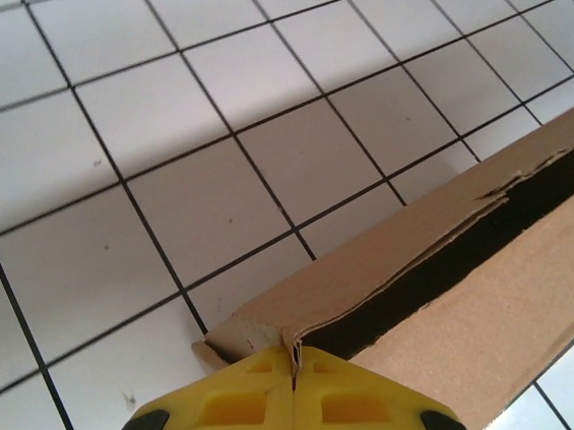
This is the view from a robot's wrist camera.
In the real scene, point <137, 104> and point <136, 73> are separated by 3.2 centimeters, point to point.
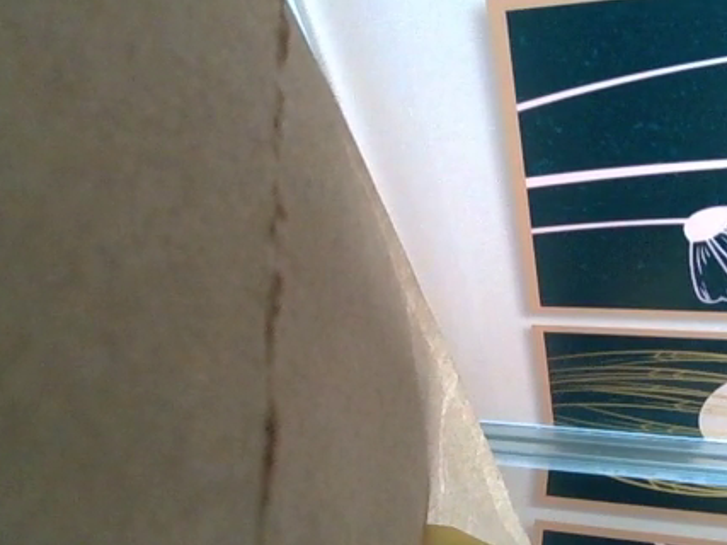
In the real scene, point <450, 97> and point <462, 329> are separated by 29.1 centimeters, point to point.
